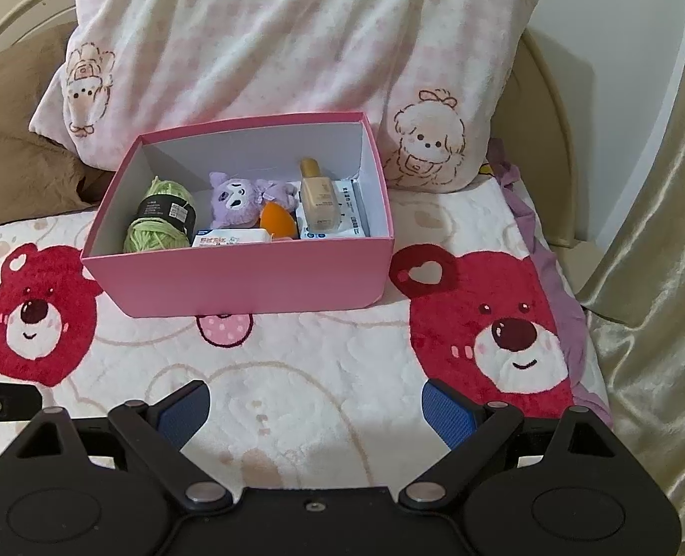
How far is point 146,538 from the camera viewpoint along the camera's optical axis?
39 mm

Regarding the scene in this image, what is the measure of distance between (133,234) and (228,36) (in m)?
0.27

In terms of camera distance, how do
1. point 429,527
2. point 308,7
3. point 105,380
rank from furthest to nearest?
point 308,7 > point 105,380 > point 429,527

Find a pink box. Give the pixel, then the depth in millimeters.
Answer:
[245,280], 322 millimeters

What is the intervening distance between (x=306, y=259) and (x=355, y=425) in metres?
0.15

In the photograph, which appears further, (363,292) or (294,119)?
(294,119)

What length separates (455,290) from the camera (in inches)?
15.02

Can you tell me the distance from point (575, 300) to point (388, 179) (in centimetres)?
28.0

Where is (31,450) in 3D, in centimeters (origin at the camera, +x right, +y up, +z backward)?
(-7.0, -3.8, -5.5)

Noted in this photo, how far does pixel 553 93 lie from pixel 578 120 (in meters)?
0.14

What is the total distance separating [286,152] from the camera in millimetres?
443

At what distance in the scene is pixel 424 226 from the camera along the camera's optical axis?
17.31 inches

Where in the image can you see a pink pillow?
(295, 40)

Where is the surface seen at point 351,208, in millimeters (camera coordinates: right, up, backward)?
(11, 82, -436)

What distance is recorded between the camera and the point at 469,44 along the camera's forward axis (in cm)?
36.8

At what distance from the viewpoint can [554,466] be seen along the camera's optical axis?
58 millimetres

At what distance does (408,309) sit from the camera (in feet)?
1.21

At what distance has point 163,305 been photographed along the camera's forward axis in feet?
1.13

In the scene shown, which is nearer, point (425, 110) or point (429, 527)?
point (429, 527)
